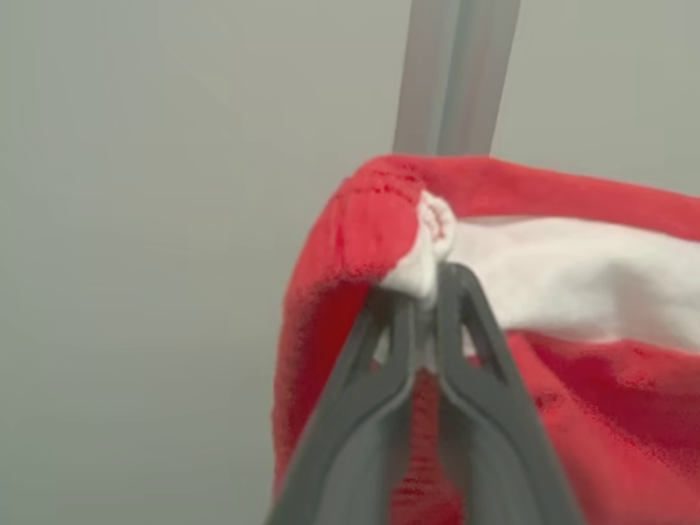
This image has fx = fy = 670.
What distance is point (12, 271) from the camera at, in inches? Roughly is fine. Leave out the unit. 12
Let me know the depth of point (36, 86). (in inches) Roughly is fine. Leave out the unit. 11
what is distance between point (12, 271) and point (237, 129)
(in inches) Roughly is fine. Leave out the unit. 5
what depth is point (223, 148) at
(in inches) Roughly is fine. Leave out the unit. 13
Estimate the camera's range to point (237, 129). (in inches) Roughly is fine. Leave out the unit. 13
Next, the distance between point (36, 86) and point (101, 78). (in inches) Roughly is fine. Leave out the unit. 1
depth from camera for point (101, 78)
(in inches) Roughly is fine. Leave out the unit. 11
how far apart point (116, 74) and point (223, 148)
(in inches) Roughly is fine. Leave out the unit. 2
